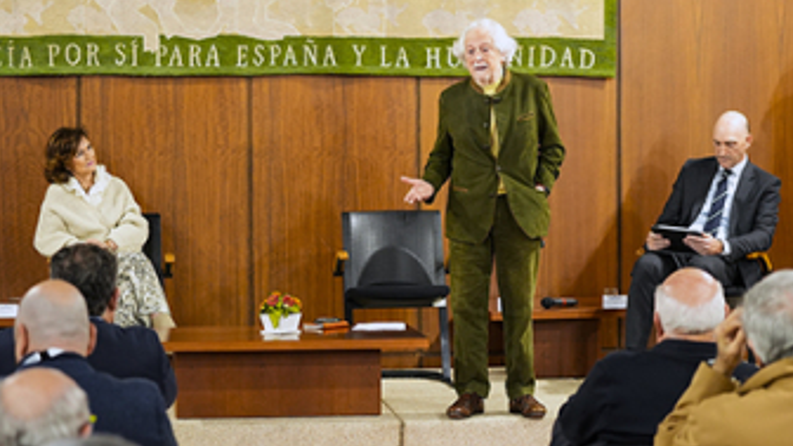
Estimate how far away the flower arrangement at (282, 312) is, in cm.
566.4
